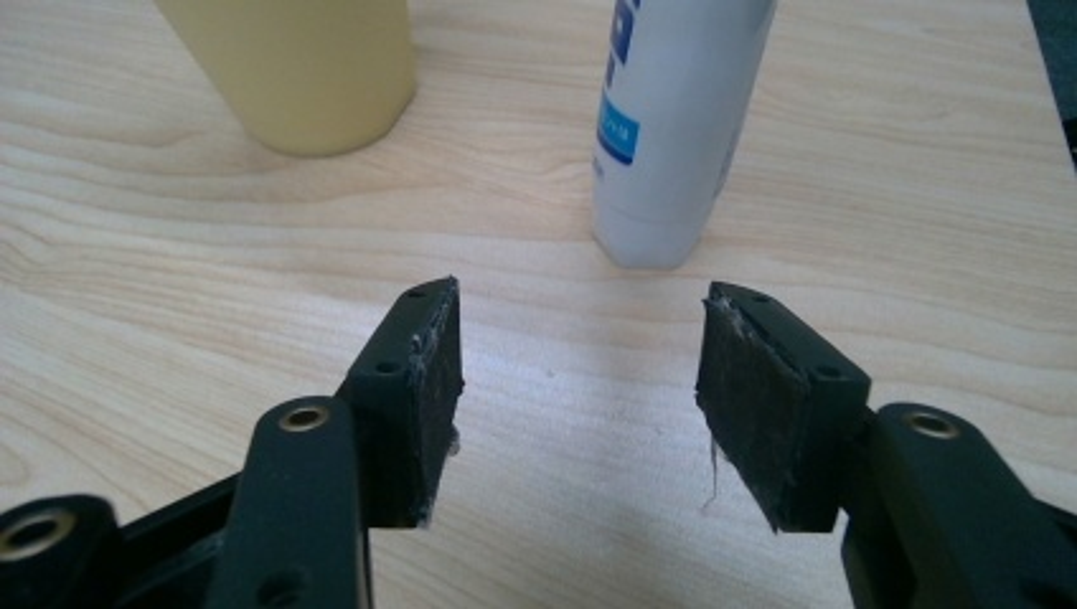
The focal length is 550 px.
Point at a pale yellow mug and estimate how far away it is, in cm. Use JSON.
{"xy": [303, 59], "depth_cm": 17.7}
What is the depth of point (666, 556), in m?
0.13
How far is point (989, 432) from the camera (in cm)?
14.5
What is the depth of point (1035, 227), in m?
0.18
